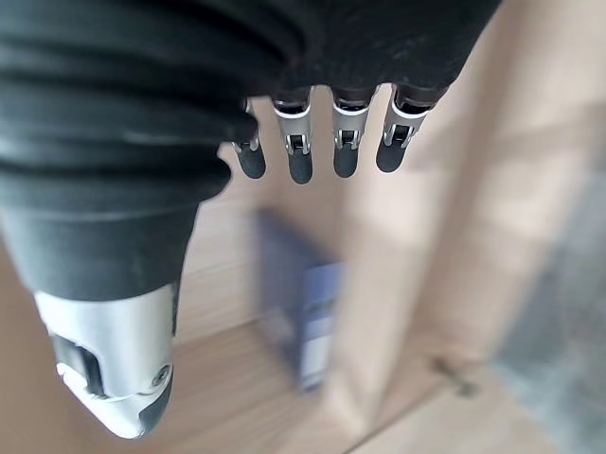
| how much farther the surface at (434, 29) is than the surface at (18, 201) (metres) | 0.020 |
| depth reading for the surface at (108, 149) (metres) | 0.045 |
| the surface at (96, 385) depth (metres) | 0.062 |
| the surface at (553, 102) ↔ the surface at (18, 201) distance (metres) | 0.700 |
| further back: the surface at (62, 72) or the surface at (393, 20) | surface at (393, 20) |
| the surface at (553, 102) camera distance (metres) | 0.493 |
